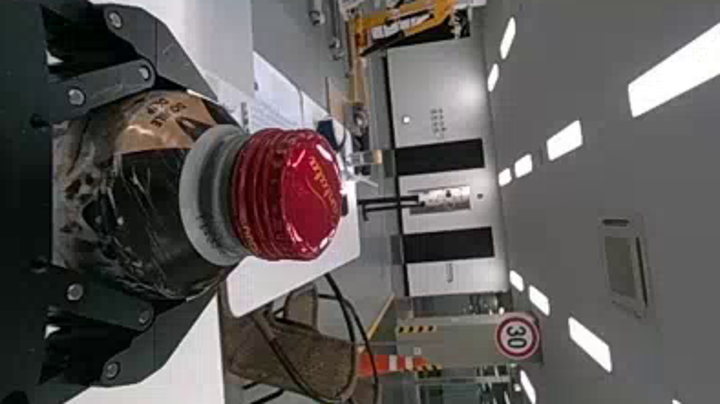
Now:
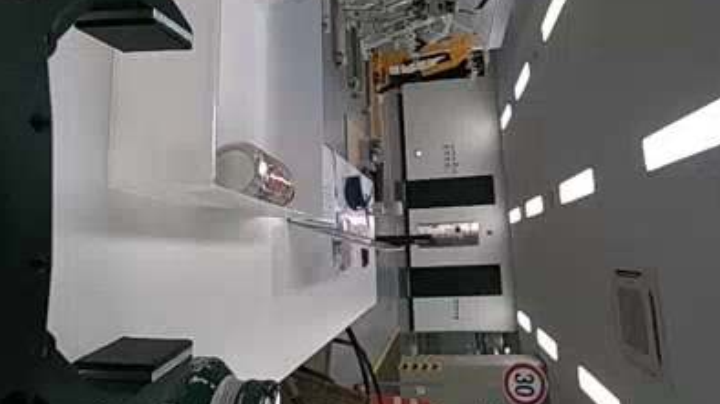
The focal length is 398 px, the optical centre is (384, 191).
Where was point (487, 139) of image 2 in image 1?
[474, 103]
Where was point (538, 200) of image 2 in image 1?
[526, 159]
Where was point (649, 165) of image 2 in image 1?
[635, 110]
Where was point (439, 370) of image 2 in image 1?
[434, 331]
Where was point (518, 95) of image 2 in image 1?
[504, 54]
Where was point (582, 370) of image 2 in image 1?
[572, 320]
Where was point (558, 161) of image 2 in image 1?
[545, 116]
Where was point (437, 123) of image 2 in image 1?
[424, 87]
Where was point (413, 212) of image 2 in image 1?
[404, 180]
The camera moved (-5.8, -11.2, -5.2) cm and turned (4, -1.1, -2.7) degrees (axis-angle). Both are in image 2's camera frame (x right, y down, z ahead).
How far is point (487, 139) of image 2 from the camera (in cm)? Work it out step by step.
Same point in image 1: (474, 103)
Lens distortion: small
Corrected for the turn = (474, 103) rotated by (-4, 1.1, 2.7) degrees = (484, 136)
Disparity in x = 484 - 487 = -3 px, too small to triangulate
Estimated depth ≈ 1023.2 cm
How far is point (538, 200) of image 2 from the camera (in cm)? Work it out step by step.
Same point in image 1: (526, 159)
Lens distortion: small
Corrected for the turn = (526, 159) rotated by (-4, 1.1, 2.7) degrees = (535, 194)
Disparity in y = 194 - 200 = -6 px, too small to triangulate
Estimated depth ≈ 689.1 cm
